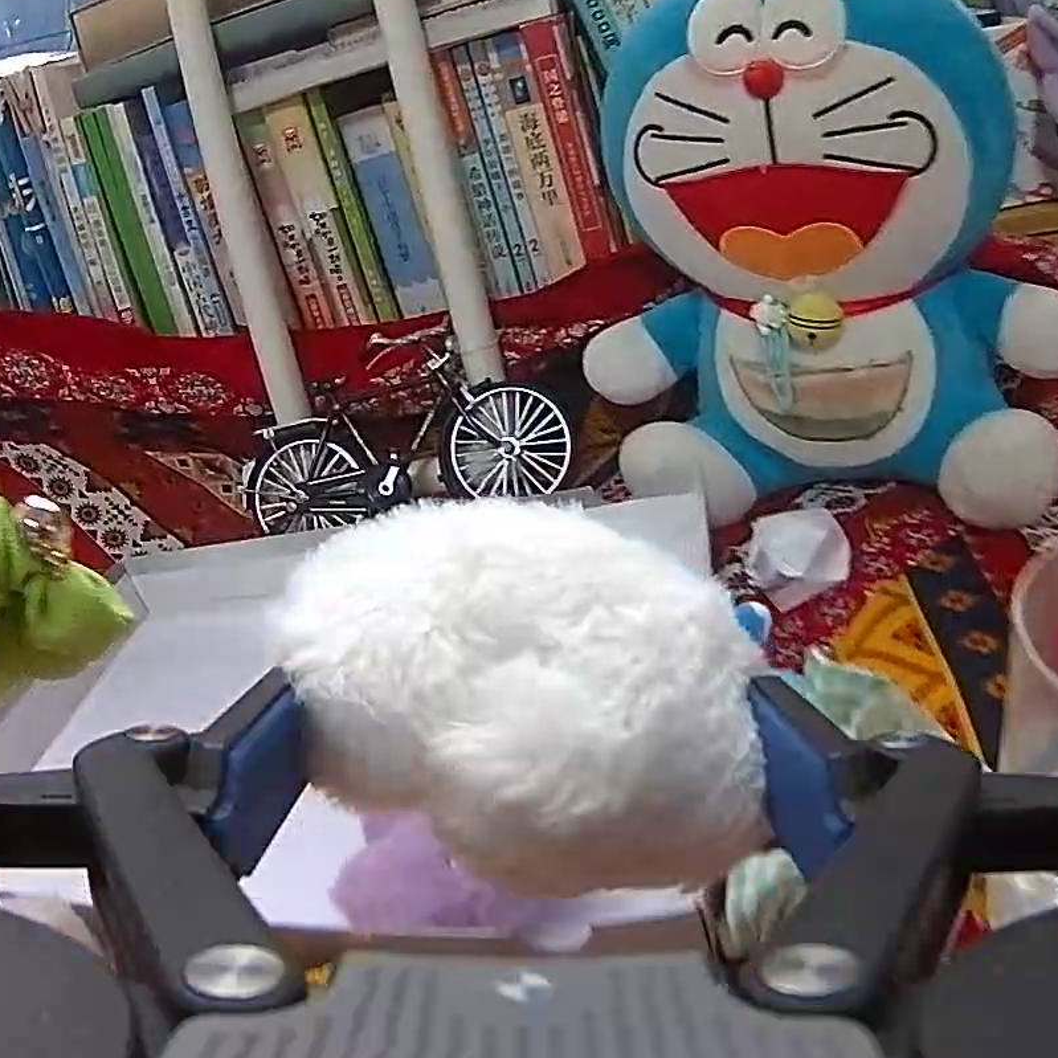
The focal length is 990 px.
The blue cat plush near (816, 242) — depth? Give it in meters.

The blue cat plush near (816, 242) sits about 0.359 m away.

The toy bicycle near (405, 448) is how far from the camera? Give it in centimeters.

I'd estimate 51.9 cm.

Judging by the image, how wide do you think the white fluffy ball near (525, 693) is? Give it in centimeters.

My estimate is 6.0 cm.

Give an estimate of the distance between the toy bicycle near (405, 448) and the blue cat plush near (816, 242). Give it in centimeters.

My estimate is 24.8 cm.

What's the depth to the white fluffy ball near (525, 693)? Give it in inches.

Somewhere near 5.0 in.

